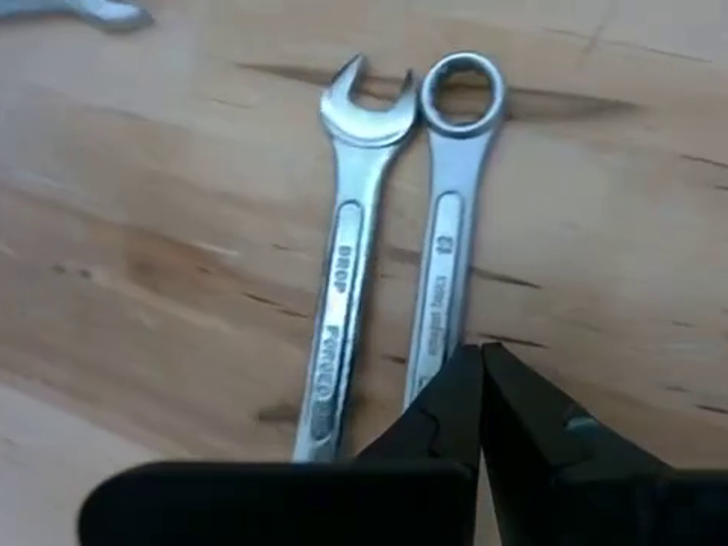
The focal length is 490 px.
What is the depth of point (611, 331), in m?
0.09
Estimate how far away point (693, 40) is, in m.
0.10
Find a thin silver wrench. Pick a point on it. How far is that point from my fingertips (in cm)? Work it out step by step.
Where the fingertips would meet: pixel (478, 358), depth ≈ 10.9 cm
Thin silver wrench: pixel (461, 141), depth ≈ 9.9 cm
Ahead = object depth - fingertip depth = 9.9 - 10.9 = -1.0 cm
Right of the fingertips ≈ -0.4 cm
Down from the fingertips ≈ -4.6 cm
Distance = sqrt(ahead^2 + right^2 + down^2) = sqrt((-1.0)^2 + (-0.4)^2 + (-4.6)^2) = 4.7 cm
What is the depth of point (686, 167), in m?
0.09
